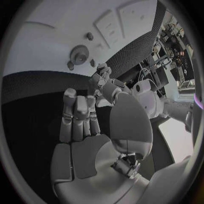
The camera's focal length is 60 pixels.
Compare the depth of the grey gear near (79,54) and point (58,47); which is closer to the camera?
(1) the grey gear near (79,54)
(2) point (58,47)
(2) point (58,47)
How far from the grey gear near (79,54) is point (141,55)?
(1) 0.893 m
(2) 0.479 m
(2) 0.479 m
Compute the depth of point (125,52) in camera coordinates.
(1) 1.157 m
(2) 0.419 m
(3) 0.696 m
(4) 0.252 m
(4) 0.252 m
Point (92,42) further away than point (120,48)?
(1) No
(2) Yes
(1) No
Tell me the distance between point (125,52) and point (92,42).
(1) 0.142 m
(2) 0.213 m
(2) 0.213 m
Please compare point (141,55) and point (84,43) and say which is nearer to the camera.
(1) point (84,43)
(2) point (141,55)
(1) point (84,43)
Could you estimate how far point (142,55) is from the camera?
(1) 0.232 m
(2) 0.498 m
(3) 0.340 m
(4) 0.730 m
(3) 0.340 m
